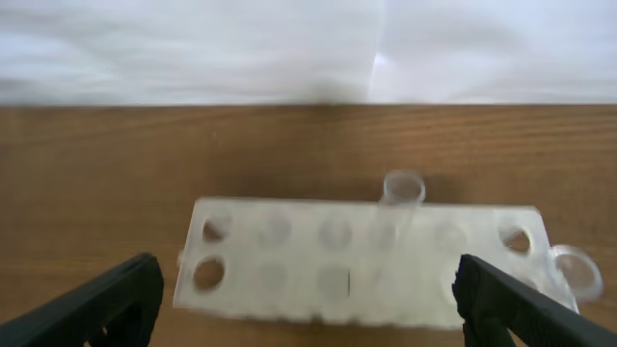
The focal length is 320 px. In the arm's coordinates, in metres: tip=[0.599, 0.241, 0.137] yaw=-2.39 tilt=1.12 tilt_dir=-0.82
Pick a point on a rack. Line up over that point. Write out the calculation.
Rack: at (288, 275)
Spot straight below the gripper: (318, 298)
Gap right in the picture: about -0.015 m
Gap up in the picture: about 0.011 m
Picture right, in the arm's axes = (cos(yaw), sin(yaw)) = (cos(-2.39), sin(-2.39)) = (-0.731, -0.683)
Picture up, in the arm's axes = (-sin(yaw), cos(yaw)) = (0.683, -0.731)
Move = gap right * picture right + gap up * picture up = -0.015 * (-0.731, -0.683) + 0.011 * (0.683, -0.731) = (0.018, 0.002) m
Goal = tip + move = (0.599, 0.241) + (0.018, 0.002) = (0.617, 0.243) m
Length of the move = sqrt(0.018^2 + 0.002^2) = 0.018 m
Lined up before the move (within 0.02 m)? 0.018 < 0.02, so yes
